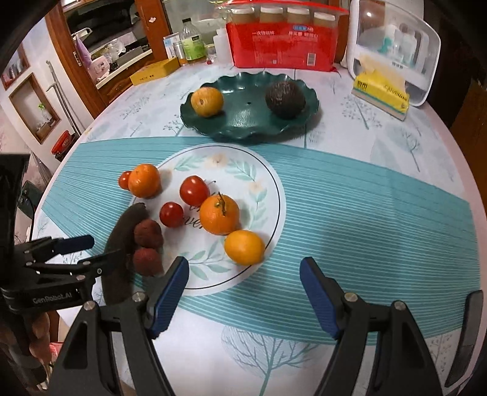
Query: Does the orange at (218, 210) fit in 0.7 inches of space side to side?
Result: No
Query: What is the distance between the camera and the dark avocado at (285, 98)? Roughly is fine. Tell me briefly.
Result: The camera is 9 inches from the dark avocado at (285, 98).
